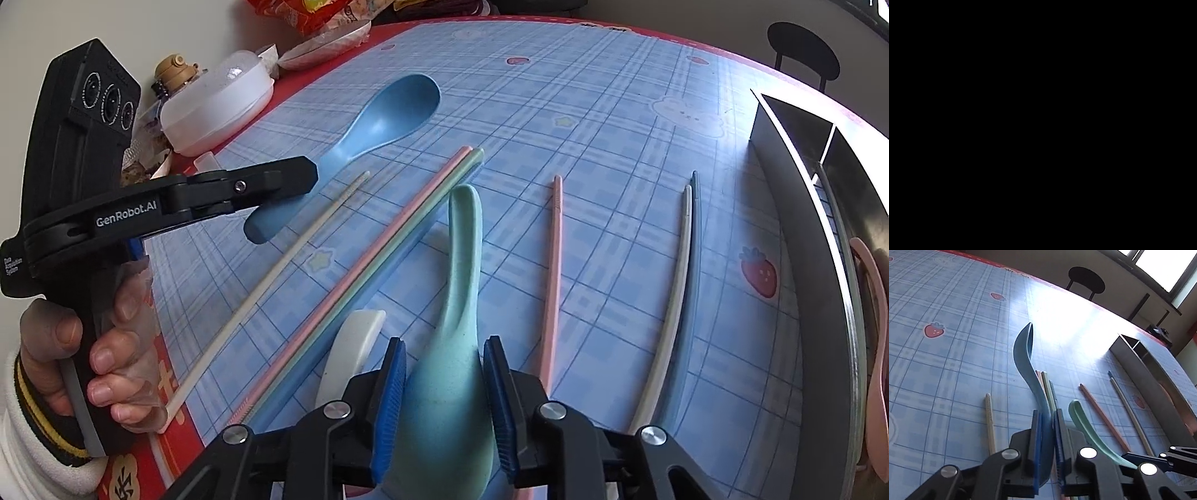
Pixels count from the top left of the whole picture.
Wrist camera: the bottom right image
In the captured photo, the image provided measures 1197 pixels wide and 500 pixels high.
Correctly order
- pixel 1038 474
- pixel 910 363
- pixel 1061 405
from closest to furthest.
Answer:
pixel 1038 474, pixel 910 363, pixel 1061 405

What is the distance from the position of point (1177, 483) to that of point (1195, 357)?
6.299 feet

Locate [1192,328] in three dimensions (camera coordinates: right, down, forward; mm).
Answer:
(1609, -485, 1608)

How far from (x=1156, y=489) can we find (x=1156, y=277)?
192.1cm

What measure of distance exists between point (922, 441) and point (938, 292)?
0.771 ft

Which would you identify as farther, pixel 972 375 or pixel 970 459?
pixel 972 375

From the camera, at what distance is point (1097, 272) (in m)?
1.20

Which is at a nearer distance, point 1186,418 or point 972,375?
point 972,375

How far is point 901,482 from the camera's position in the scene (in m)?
0.09

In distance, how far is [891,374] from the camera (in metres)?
0.14

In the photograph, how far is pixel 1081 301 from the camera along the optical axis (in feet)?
1.79

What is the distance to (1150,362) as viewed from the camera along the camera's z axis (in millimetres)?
387

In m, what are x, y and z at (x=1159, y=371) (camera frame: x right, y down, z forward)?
(0.251, -0.006, 0.367)

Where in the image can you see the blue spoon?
(1023,351)

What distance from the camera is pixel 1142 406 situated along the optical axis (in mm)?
298

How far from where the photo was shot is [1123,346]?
359 millimetres

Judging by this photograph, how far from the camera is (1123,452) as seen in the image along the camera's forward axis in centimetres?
20.7

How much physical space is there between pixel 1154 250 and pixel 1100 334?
1468 mm
